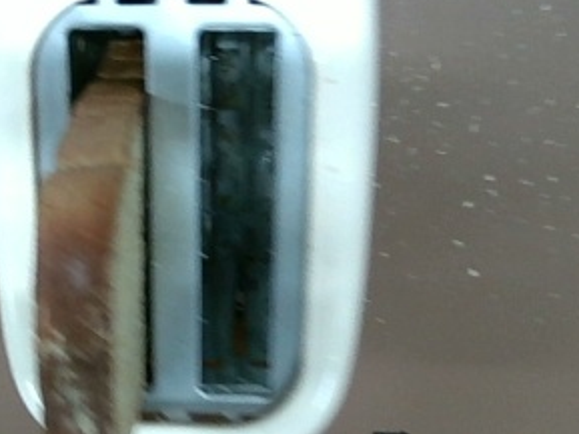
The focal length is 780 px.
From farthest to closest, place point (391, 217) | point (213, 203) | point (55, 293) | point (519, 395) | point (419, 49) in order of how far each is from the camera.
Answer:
point (519, 395)
point (391, 217)
point (419, 49)
point (213, 203)
point (55, 293)

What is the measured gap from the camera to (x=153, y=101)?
0.246 metres

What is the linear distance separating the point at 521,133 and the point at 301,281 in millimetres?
202

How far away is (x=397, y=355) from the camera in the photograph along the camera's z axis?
45.8 centimetres

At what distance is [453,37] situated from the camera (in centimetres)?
39.9

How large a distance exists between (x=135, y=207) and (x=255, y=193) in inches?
1.98

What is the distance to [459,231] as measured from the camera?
0.434 m

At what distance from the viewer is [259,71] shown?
0.250m

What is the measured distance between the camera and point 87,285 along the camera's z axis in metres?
0.184

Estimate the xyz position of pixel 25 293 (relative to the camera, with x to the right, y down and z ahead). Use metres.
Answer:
(-0.092, 0.026, 0.263)

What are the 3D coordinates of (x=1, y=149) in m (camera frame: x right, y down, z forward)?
(-0.095, -0.022, 0.245)

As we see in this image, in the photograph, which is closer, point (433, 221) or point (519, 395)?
point (433, 221)

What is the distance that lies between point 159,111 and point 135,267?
51mm

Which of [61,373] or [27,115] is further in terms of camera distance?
[27,115]

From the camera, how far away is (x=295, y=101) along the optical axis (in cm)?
24.6

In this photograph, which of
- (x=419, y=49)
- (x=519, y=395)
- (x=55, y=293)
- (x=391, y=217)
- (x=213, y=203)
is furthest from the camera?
(x=519, y=395)

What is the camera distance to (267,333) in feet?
0.918

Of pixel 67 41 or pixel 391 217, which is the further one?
pixel 391 217

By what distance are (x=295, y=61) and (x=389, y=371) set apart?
0.264m

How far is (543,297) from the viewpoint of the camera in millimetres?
449

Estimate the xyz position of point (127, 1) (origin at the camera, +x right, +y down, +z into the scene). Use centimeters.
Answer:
(-5.1, -6.8, 23.5)

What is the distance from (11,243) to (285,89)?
106 mm

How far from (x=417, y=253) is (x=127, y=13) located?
0.249m
